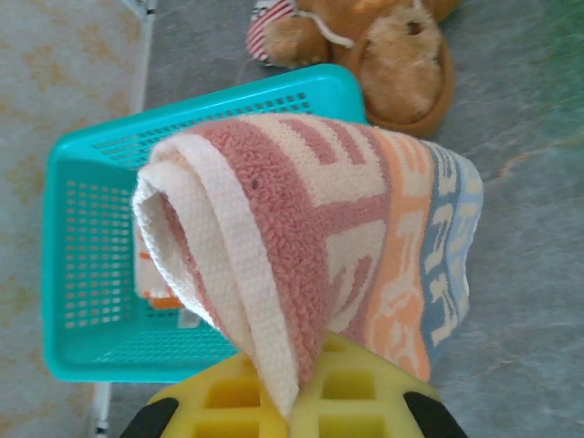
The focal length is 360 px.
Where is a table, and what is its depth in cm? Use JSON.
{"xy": [538, 274], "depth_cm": 33.0}
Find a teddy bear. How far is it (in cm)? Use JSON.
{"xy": [392, 55], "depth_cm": 29.7}
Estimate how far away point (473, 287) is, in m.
0.345
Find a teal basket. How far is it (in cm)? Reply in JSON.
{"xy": [78, 274], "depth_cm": 40.4}
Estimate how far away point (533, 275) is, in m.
0.331
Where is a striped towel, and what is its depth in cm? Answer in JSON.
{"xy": [347, 228], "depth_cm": 8.5}
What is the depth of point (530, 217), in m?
0.338
